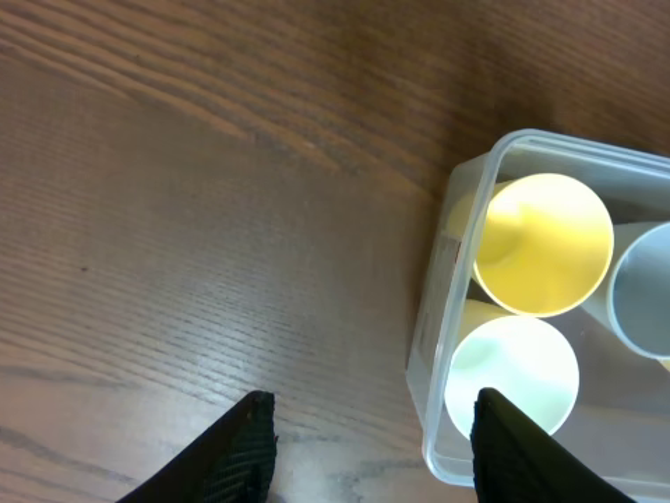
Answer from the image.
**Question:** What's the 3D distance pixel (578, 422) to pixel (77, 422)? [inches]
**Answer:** roughly 14.4 in

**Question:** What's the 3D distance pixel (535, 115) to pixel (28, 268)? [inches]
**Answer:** roughly 13.9 in

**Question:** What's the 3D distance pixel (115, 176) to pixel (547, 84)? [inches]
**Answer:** roughly 11.6 in

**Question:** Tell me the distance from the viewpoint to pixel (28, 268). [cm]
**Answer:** roughly 30.1 cm

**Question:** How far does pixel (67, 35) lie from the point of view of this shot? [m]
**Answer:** roughly 0.284 m

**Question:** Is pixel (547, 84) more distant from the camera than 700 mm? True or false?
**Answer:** false

